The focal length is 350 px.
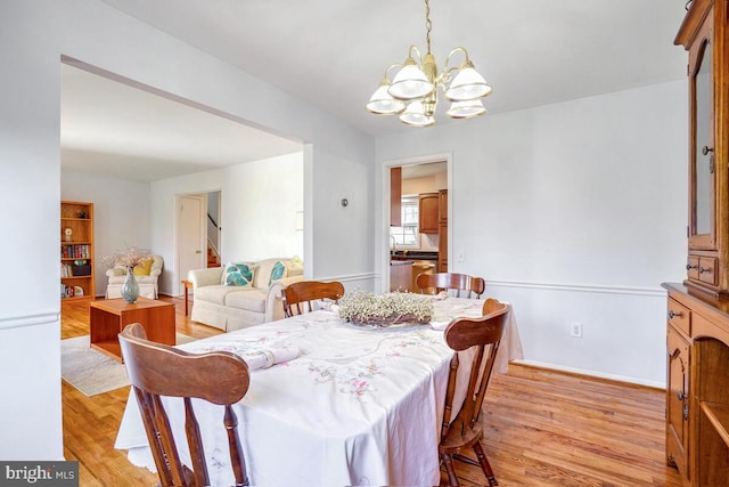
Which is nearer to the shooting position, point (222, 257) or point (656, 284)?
point (656, 284)

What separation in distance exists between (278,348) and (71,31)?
1831 mm

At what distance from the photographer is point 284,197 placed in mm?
5414

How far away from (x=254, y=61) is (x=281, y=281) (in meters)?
2.42

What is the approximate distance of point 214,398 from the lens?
28.6 inches

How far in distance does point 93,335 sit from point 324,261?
8.38 ft

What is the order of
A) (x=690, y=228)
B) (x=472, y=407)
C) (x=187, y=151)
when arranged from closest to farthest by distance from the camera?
(x=472, y=407), (x=690, y=228), (x=187, y=151)

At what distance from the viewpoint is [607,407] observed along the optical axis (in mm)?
2418

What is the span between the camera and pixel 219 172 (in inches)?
249

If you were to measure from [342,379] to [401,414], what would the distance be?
0.69 ft

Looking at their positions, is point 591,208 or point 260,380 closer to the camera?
point 260,380

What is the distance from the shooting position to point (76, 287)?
21.2 ft

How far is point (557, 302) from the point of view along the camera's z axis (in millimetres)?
3090

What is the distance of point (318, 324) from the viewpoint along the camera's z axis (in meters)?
1.68

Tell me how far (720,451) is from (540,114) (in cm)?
264

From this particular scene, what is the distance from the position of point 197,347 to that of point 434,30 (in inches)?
80.4

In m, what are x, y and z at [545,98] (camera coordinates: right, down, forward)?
(1.52, -1.21, 2.97)

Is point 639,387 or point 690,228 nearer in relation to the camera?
point 690,228

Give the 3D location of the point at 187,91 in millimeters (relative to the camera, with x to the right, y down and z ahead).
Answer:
(-1097, -938, 2191)

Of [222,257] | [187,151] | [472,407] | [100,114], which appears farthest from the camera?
[222,257]

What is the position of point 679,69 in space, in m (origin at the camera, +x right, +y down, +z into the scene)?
(2.19, -1.21, 2.46)

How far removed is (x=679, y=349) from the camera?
1.57 m

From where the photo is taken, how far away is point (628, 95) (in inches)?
110
